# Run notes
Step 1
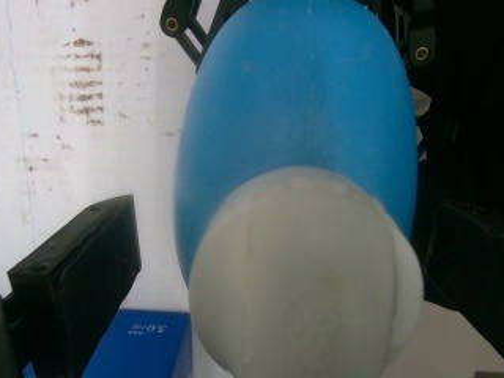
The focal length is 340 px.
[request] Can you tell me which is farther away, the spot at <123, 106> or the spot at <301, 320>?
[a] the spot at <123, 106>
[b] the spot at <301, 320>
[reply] [a]
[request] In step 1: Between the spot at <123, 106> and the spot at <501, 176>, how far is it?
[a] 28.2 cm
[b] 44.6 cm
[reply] [b]
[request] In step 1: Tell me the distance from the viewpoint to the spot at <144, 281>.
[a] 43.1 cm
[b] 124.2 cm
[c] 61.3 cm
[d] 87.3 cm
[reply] [a]
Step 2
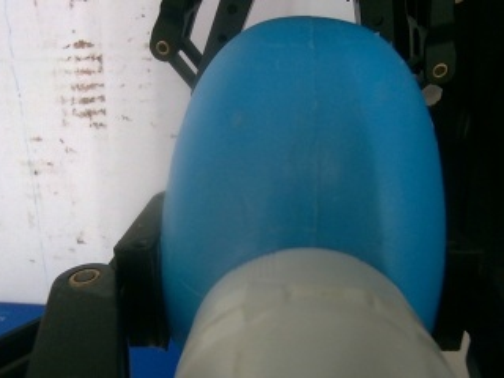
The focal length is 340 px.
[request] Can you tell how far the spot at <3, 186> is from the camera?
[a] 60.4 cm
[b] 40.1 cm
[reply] [b]
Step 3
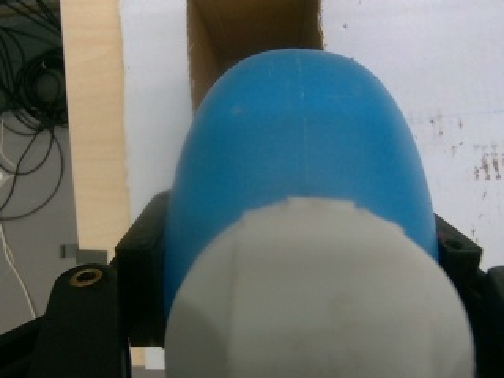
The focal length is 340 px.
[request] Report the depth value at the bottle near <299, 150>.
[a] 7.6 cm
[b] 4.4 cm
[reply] [a]
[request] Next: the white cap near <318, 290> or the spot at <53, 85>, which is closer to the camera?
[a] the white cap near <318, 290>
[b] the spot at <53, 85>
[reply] [a]
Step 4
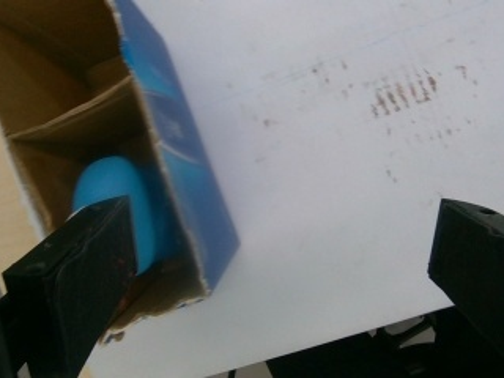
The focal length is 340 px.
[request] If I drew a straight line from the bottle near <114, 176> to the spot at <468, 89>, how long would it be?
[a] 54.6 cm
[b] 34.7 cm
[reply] [b]
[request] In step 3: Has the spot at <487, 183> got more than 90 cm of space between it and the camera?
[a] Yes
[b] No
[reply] [b]
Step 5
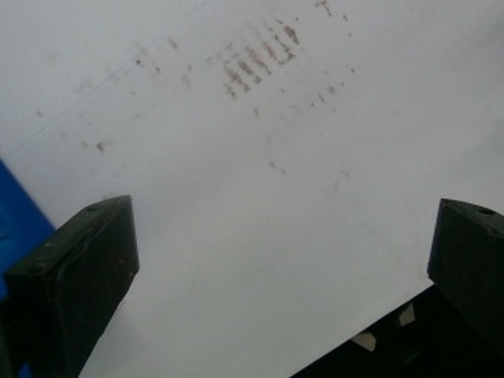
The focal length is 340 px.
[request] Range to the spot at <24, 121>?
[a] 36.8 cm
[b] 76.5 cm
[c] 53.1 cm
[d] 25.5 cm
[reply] [d]
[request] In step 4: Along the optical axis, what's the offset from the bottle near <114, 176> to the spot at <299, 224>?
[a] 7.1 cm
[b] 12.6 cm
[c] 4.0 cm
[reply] [b]
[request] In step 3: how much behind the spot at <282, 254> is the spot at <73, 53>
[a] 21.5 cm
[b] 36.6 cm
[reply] [b]
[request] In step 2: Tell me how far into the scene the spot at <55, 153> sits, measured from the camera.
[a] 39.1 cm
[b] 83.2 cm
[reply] [a]
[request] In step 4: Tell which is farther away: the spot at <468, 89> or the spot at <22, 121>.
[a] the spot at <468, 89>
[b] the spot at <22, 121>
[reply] [a]
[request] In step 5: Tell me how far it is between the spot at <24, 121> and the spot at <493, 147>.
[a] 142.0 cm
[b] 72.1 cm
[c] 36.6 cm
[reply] [c]
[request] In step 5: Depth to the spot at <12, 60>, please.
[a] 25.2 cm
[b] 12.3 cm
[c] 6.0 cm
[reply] [a]
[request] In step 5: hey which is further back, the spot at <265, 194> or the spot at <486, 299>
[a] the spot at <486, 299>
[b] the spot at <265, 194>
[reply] [b]
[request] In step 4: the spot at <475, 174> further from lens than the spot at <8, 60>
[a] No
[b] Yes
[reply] [b]
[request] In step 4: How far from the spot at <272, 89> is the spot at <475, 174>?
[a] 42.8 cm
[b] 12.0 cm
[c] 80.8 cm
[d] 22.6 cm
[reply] [d]
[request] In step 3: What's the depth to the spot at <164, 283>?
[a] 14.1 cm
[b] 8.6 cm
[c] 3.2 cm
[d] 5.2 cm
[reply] [b]
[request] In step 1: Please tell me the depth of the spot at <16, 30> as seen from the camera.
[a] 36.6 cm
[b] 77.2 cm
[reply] [a]
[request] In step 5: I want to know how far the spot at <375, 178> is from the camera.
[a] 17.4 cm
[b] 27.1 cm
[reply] [b]
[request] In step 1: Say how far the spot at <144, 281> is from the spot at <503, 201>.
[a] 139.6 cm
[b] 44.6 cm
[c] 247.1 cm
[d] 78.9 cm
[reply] [b]
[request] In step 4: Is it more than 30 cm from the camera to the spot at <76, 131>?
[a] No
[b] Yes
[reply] [a]
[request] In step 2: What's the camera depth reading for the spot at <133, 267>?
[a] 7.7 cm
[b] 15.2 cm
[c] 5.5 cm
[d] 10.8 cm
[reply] [a]
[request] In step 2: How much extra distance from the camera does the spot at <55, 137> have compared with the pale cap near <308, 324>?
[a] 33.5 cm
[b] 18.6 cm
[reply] [a]
